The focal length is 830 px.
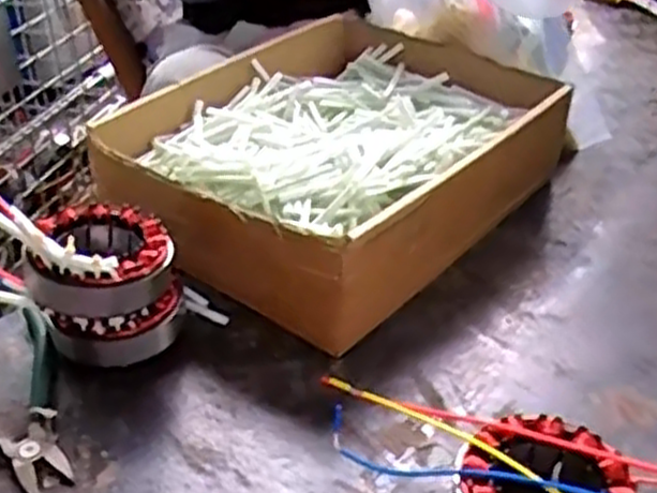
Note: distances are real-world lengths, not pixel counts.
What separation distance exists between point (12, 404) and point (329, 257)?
212 millimetres

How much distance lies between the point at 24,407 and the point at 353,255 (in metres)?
0.217

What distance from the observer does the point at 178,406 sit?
49.6 centimetres

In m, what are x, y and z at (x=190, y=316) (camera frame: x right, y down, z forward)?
(-0.092, 0.047, 0.552)

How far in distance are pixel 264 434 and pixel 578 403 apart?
0.190 meters

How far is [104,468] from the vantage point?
17.99 inches

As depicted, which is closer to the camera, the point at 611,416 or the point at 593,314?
the point at 611,416

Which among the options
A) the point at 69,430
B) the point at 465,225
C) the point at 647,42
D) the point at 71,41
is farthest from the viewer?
the point at 71,41

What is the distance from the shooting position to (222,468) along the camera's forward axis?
45.7 cm

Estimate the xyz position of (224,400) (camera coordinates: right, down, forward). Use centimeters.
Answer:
(-6.3, 9.3, 50.0)

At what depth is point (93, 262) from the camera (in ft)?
1.515

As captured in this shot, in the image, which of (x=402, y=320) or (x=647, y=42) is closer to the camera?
(x=402, y=320)

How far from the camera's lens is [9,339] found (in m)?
0.541

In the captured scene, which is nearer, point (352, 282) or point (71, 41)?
point (352, 282)

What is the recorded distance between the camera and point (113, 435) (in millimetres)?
479

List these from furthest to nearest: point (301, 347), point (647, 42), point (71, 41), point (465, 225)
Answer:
point (71, 41)
point (647, 42)
point (465, 225)
point (301, 347)

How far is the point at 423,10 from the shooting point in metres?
0.754

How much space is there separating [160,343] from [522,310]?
0.809 ft

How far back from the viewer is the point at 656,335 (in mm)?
563

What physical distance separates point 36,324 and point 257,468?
0.170 metres

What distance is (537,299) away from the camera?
59.1cm

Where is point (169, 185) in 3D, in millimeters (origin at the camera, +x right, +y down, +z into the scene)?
(-104, -40, 543)

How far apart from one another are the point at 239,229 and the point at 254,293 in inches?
2.05
